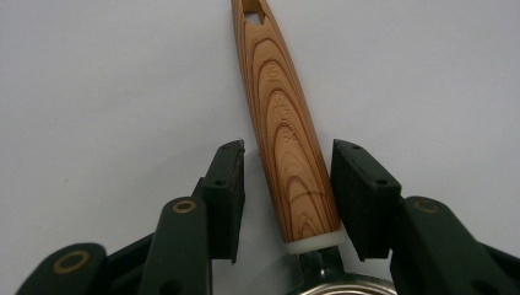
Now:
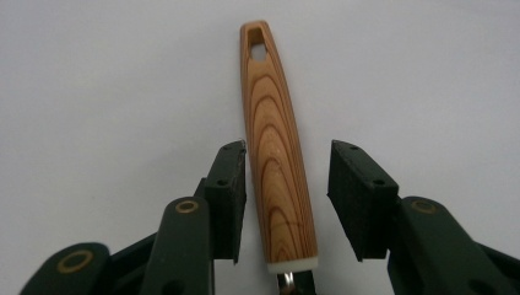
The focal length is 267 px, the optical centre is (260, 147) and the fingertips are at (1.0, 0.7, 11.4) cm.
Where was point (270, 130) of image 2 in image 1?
[278, 94]
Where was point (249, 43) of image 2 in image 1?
[244, 10]
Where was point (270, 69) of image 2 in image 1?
[271, 33]
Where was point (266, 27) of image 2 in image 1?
out of view
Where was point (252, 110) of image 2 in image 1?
[254, 75]
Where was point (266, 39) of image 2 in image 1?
[263, 4]
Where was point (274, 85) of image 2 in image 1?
[277, 49]
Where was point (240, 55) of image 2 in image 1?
[235, 30]
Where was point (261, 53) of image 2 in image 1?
[259, 19]
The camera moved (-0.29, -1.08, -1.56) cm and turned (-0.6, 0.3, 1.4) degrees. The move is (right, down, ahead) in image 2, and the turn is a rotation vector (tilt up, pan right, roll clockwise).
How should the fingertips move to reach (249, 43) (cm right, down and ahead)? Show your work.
Match in image 1: (244, 10)
Lens distortion: small
With the camera's turn undone = (244, 10) rotated by (0.6, -0.3, -1.4) degrees = (239, 7)
Disparity in y = 7 − 43 = -36 px
Pixels from centre = 7 − 147 = -140 px
Depth = (focal length × move down − pixels from centre × move ahead) ÷ disparity = (267 × (-1.08) − (-140) × (-1.56)) ÷ (-36) = (-288.36 − 218.4) ÷ (-36) = -506.76 ÷ (-36) = 14.1 cm
Right of the camera = (x − centre x) × depth ÷ focal length = (249 − 260) × 14.1 ÷ 267 = -0.6 cm
Down from the camera = (y − centre y) × depth ÷ focal length = (43 − 147) × 14.1 ÷ 267 = -5.5 cm
Offset = (right, down, depth) − fingertips = (-0.6, -5.5, 14.1) − (1.0, 0.7, 11.4) = (-1.6, -6.2, 2.7) cm
Is that point where the fingertips would close? no
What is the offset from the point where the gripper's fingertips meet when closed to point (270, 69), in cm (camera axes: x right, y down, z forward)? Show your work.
Match in image 1: (271, 33)
Lens distortion: small
With the camera's turn undone = (271, 33) rotated by (0.6, -0.3, -1.4) degrees = (267, 29)
Disparity in y = 29 − 69 = -40 px
Pixels from centre = 29 − 147 = -118 px
Depth = (focal length × move down − pixels from centre × move ahead) ÷ disparity = (267 × (-1.08) − (-118) × (-1.56)) ÷ (-40) = (-288.36 − 184.08) ÷ (-40) = -472.44 ÷ (-40) = 11.8 cm
Right of the camera = (x − centre x) × depth ÷ focal length = (270 − 260) × 11.8 ÷ 267 = 0.4 cm
Down from the camera = (y − centre y) × depth ÷ focal length = (69 − 147) × 11.8 ÷ 267 = -3.4 cm
Offset = (right, down, depth) − fingertips = (0.4, -3.4, 11.8) − (1.0, 0.7, 11.4) = (-0.6, -4.1, 0.4) cm
Is that point where the fingertips would close? no
